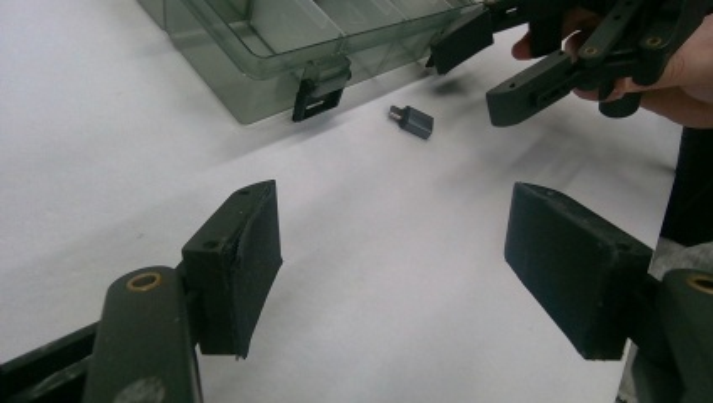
what is distance of the adapter at <412, 120> to the camera
[millimetres] No need to be exact.

210 mm

Now find how far the adapter at <412, 120> is from the spot at pixel <78, 157>. [millimetres] No need to be exact.

158 mm

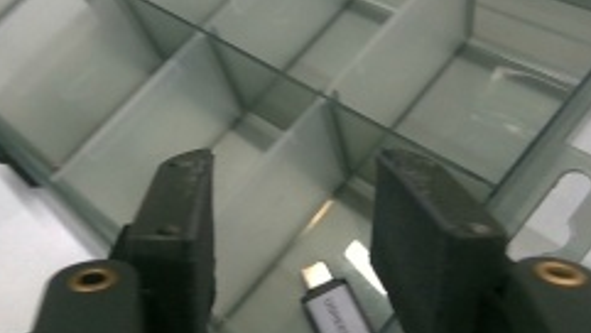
what is distance of the white label at <334, 314> to the camera
[millimetres] No need to be exact.

145 mm

Now find how far the white label at <334, 314> is from the spot at pixel <511, 273>. [millimetres] No need to be exact.

78 mm

